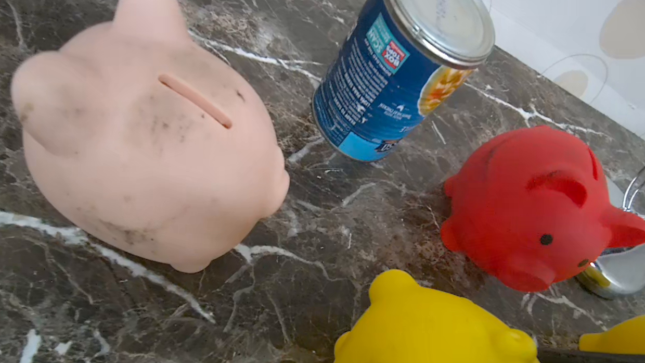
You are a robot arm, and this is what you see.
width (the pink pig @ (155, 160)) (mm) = 95
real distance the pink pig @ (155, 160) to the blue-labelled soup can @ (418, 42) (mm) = 162
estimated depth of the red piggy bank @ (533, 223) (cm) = 23.2
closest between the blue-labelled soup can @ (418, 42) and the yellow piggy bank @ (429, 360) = yellow piggy bank
